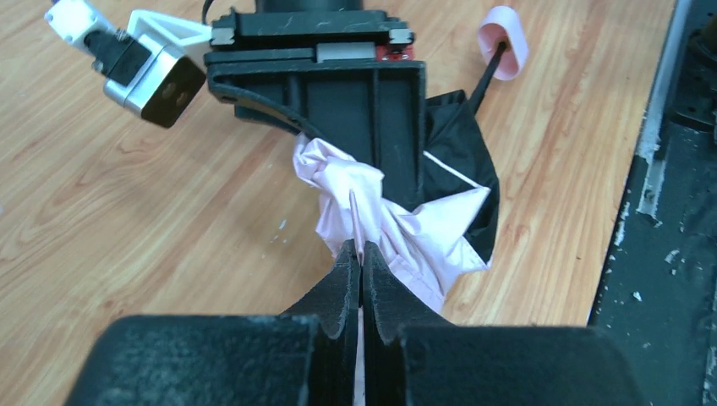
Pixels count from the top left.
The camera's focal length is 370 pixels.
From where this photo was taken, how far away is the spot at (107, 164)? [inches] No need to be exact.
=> 12 inches
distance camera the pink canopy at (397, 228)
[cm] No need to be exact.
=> 17 centimetres
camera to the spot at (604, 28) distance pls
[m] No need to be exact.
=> 0.37 metres
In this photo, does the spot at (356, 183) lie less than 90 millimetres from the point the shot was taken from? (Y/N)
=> N
